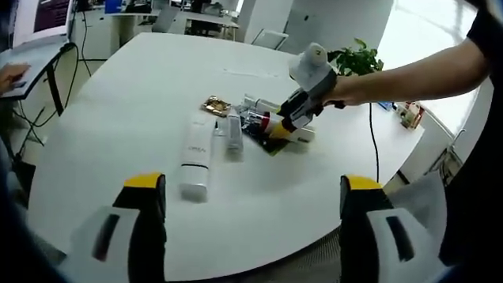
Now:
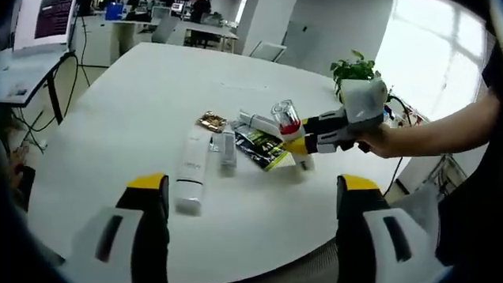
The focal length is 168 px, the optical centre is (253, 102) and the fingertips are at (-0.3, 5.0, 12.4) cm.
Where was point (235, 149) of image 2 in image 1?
[241, 133]
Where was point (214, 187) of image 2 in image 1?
[220, 172]
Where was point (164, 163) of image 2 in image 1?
[167, 150]
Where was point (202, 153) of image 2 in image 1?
[207, 137]
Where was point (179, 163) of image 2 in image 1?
[183, 148]
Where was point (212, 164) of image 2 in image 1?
[217, 149]
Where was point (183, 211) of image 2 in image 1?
[189, 197]
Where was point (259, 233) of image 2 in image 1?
[267, 221]
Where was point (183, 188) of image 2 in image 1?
[188, 173]
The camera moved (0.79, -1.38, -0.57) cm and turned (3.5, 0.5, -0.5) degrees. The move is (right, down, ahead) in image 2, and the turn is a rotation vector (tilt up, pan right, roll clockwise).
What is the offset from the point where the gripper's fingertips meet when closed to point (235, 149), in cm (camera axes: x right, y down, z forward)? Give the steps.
Same point in image 1: (241, 133)
Lens distortion: small
Corrected for the turn = (241, 133) rotated by (-3.5, -0.5, 0.5) degrees = (239, 144)
Parallax in y = 144 − 149 = -5 px, too small to triangulate
Estimated depth ≈ 30.9 cm
Right of the camera ≈ -3.6 cm
Down from the camera ≈ 9.0 cm
Offset = (right, down, depth) − fingertips = (-3.6, 9.0, 30.9) − (-0.3, 5.0, 12.4) = (-3.3, 4.0, 18.5) cm
Between the fingers? no
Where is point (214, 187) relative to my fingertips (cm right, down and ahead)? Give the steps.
Same point in image 1: (220, 172)
Lens distortion: too large to triangulate
Estimated depth ≈ 25.1 cm
Right of the camera ≈ -6.6 cm
Down from the camera ≈ 14.3 cm
Offset = (right, down, depth) − fingertips = (-6.6, 14.3, 25.1) − (-0.3, 5.0, 12.4) = (-6.3, 9.3, 12.7) cm
Between the fingers? no
